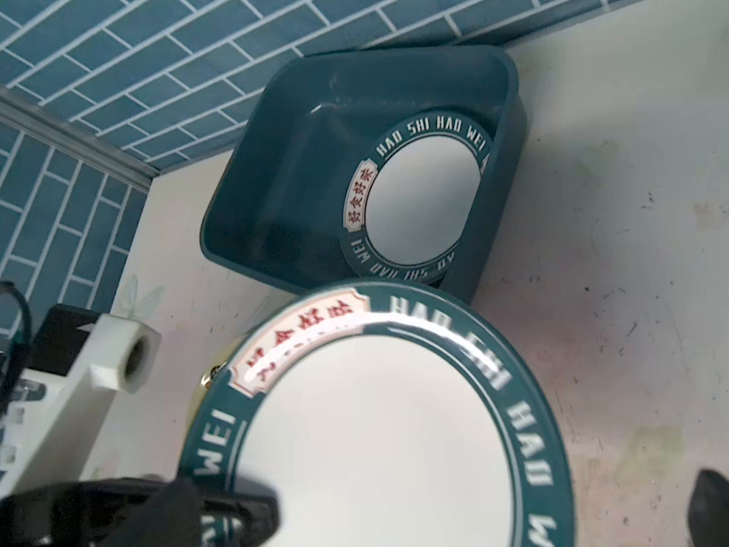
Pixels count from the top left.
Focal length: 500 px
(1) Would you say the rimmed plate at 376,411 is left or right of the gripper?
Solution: left
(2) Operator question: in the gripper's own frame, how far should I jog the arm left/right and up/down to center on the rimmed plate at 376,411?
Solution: 2.7 centimeters left and 9.7 centimeters down
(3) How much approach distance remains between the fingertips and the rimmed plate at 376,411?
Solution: around 10.9 centimeters
